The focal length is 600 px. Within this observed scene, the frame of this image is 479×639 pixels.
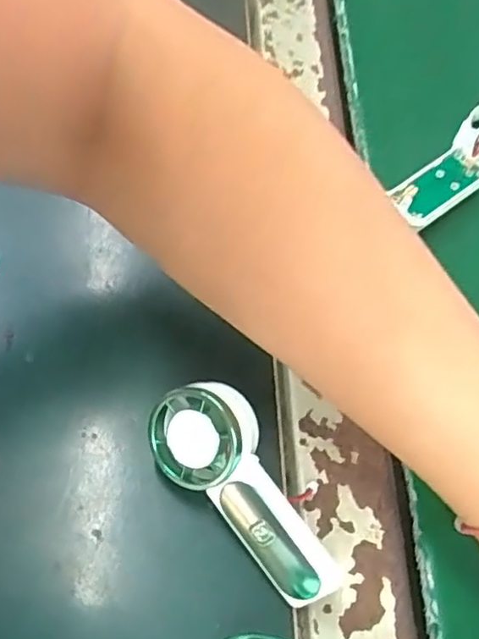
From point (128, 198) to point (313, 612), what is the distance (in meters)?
0.164

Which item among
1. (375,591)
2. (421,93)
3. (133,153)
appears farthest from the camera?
(421,93)

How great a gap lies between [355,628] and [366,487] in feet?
0.184

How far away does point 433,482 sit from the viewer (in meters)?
0.217

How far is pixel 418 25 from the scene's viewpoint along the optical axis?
62.3 centimetres

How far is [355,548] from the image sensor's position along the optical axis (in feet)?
0.774

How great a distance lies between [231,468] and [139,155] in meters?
0.113

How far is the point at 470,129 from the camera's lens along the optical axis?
0.359 metres

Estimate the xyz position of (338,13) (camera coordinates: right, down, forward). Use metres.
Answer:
(0.052, -0.173, 0.426)

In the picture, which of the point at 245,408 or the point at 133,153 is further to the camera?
the point at 245,408

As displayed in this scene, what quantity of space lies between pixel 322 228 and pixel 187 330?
10.7 cm

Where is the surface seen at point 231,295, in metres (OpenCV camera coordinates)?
(-0.004, -0.006, 0.223)

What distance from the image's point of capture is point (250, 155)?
0.647 ft

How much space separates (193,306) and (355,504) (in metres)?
0.111

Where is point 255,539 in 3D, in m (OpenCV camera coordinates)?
(0.006, 0.084, 0.220)

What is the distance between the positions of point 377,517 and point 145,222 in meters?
0.146

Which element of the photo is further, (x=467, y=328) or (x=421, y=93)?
(x=421, y=93)

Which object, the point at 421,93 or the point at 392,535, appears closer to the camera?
the point at 392,535

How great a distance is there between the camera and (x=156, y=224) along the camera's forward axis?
214 millimetres

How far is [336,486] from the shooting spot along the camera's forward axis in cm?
24.9

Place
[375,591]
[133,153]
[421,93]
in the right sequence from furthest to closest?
[421,93], [375,591], [133,153]

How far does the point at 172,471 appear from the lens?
23.1 cm

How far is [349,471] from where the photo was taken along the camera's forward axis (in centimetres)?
25.4
